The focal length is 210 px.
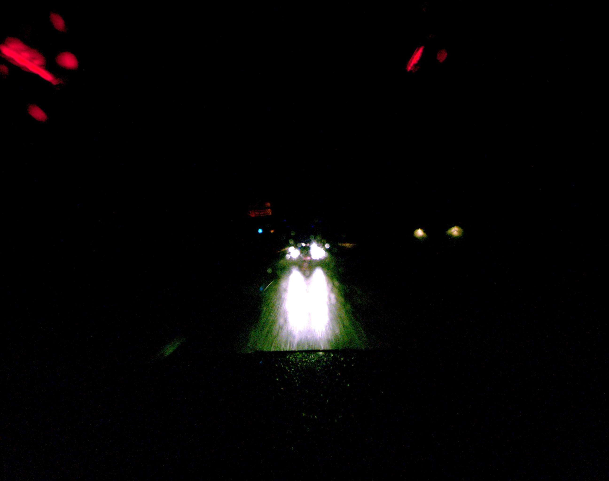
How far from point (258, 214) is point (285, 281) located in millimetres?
9100

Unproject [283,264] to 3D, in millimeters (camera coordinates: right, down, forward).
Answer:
(-1637, 1605, 15680)

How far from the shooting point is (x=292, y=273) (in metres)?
11.2

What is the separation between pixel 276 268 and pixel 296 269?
130 cm

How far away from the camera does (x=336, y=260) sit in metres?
17.9

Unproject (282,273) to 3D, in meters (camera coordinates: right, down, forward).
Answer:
(-1.24, 1.63, 11.31)

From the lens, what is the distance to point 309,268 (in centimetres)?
1287

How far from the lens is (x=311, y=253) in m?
13.7

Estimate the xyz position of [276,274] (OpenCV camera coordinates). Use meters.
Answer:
(-1.53, 1.65, 11.18)

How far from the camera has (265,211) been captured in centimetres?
1676

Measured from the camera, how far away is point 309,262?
16.5 metres

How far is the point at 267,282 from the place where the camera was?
8.87 meters

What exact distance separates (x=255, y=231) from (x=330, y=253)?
31.5 m

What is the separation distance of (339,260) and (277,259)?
5447mm

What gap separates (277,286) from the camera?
8.08 m

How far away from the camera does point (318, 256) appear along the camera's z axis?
14634 mm
